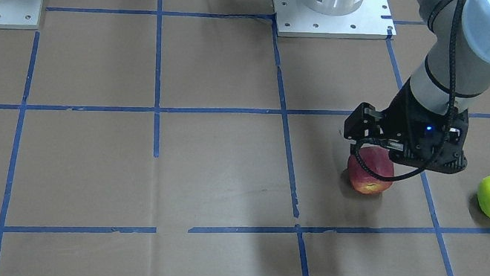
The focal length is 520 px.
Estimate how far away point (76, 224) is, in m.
0.852
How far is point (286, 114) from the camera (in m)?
0.981
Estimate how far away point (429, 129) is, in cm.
61.3
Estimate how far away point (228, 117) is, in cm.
97.5
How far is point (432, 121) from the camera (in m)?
0.616
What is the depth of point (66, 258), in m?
0.826
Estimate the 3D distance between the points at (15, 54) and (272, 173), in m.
0.556
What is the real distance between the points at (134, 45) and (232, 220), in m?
0.413
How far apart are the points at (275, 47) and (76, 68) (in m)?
0.404
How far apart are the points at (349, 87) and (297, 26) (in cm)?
17.1
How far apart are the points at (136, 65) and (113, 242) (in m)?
0.363
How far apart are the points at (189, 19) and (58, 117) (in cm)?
35.1
